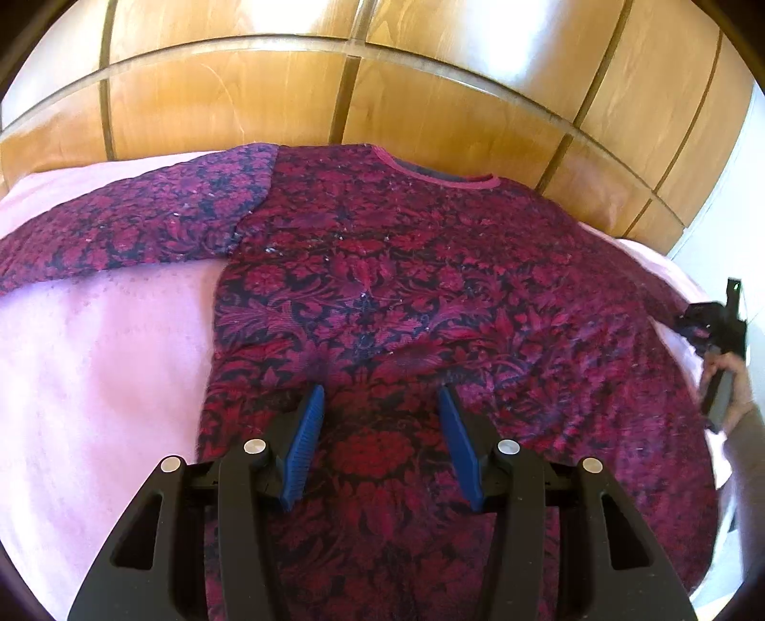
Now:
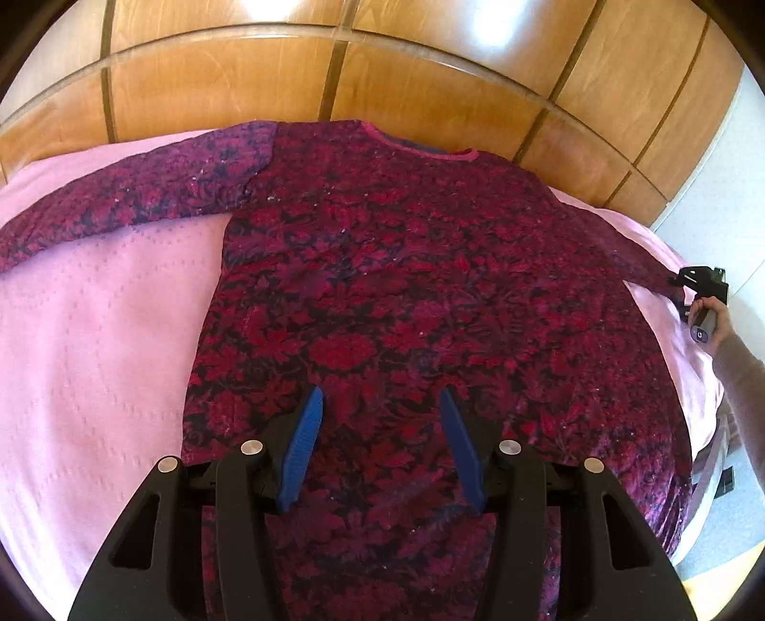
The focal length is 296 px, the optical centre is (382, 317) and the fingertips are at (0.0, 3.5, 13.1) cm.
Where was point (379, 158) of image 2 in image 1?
[396, 190]
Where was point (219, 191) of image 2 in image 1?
[204, 232]
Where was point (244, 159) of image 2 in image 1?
[236, 192]
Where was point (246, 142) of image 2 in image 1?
[241, 168]
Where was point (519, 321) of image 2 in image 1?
[565, 388]
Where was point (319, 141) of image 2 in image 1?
[326, 168]
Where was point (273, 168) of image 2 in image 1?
[272, 203]
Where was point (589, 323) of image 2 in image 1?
[626, 371]
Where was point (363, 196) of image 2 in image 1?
[383, 240]
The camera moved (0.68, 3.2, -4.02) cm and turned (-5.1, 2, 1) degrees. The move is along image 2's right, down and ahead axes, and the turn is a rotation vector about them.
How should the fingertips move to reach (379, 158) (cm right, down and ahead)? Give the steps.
Match in image 1: (396, 190)
Lens distortion: too large to triangulate
Estimated depth ≈ 26.5 cm
Right of the camera ≈ -0.3 cm
Down from the camera ≈ -15.9 cm
From the fingertips = (right, down, depth) - fingertips = (-0.3, -15.9, 26.5) - (0.0, 3.5, 13.1) = (-0.3, -19.4, 13.4) cm
Would closing now pinch that exact spot? no
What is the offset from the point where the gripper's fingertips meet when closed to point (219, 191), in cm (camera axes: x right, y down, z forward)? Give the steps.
Match in image 1: (204, 232)
Lens distortion: too large to triangulate
Estimated depth ≈ 18.4 cm
Right of the camera ≈ -12.3 cm
Down from the camera ≈ -9.6 cm
From the fingertips = (right, down, depth) - fingertips = (-12.3, -9.6, 18.4) - (0.0, 3.5, 13.1) = (-12.3, -13.1, 5.3) cm
Would closing now pinch that exact spot? no
